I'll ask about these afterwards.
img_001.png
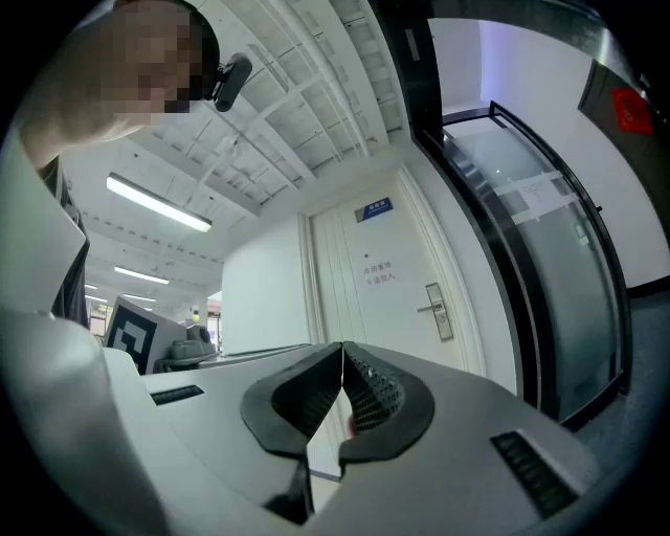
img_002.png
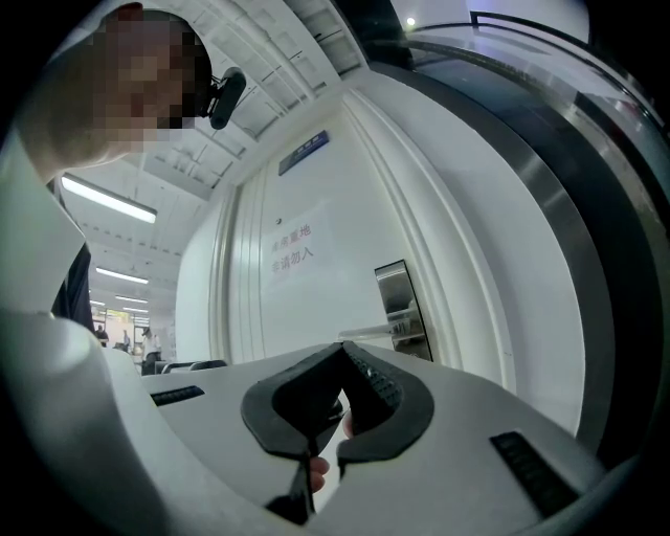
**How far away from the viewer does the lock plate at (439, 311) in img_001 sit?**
The depth is 0.78 m.

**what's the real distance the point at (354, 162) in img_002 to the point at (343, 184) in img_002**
Roughly 0.09 m.

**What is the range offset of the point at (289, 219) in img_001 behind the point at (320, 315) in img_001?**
Just about 0.39 m.

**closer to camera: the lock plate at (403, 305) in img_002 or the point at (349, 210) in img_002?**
The lock plate at (403, 305) in img_002 is nearer.

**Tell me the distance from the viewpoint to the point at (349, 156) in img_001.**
Maybe 1.41 m.

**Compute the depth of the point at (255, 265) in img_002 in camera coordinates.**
Estimated at 0.60 m.

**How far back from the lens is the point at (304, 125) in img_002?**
0.70 m or so.

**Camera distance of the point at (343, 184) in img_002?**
The camera is 0.47 m from the point at (343, 184) in img_002.

